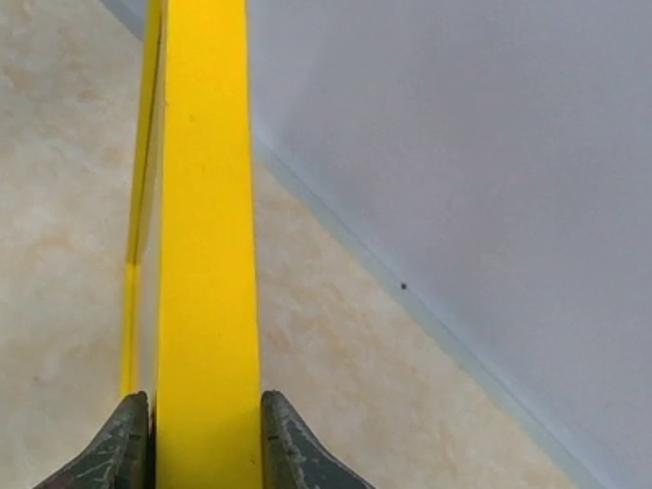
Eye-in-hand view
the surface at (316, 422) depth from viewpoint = 0.60 meters.
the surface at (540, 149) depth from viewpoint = 0.54 meters.
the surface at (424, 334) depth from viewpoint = 0.69 meters.
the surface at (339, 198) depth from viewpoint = 0.70 meters.
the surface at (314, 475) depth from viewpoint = 0.10 meters.
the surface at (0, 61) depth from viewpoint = 0.66 meters.
